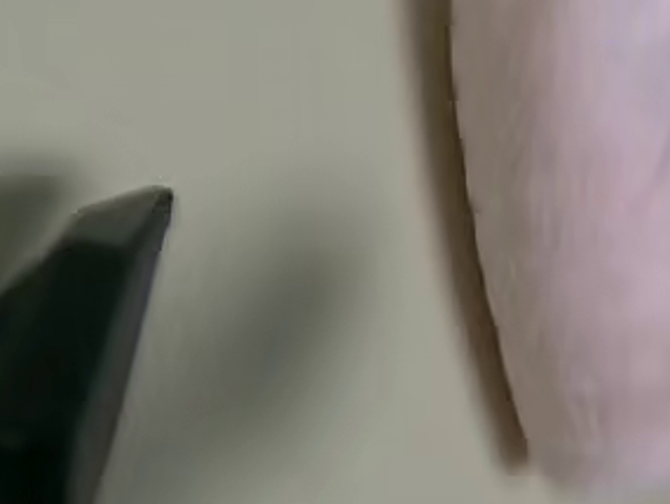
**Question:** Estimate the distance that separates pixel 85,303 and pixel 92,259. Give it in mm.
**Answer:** Around 8 mm

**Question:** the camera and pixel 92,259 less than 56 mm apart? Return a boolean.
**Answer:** False

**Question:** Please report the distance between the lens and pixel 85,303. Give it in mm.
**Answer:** Around 96 mm

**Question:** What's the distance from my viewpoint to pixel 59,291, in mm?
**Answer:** Around 97 mm

